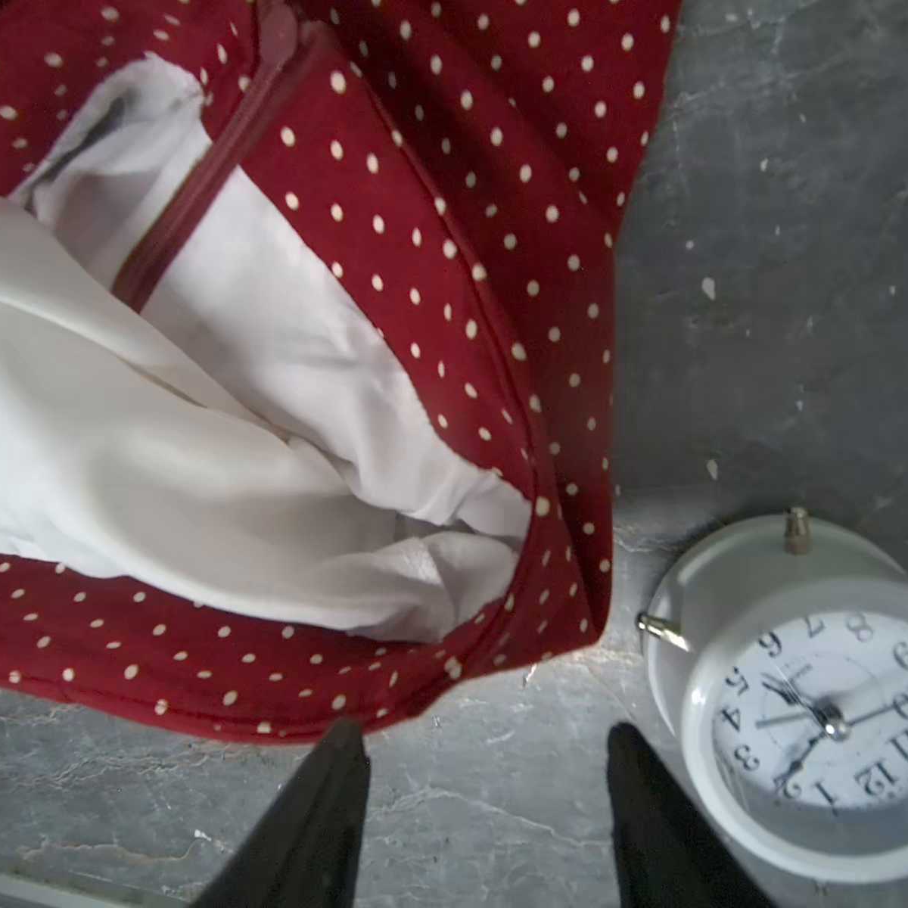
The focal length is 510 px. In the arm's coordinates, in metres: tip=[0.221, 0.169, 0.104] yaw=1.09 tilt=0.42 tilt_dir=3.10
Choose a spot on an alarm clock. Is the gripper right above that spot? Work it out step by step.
Alarm clock: at (841, 701)
Where the gripper would land: (541, 576)
Offset right in the image: about 0.087 m
Offset up in the image: about -0.016 m
Image right, in the arm's axes = (cos(yaw), sin(yaw)) = (cos(1.09), sin(1.09)) = (0.462, 0.887)
Image up, in the arm's axes = (-sin(yaw), cos(yaw)) = (-0.887, 0.462)
Move = offset right * image right + offset up * image up = 0.087 * (0.462, 0.887) + (-0.016) * (-0.887, 0.462) = (0.054, 0.070) m
Goal = tip + move = (0.221, 0.169) + (0.054, 0.070) = (0.275, 0.239) m
Length of the move = sqrt(0.054^2 + 0.070^2) = 0.088 m
Lined up (within 0.02 m)? 0.088 >= 0.02, so no
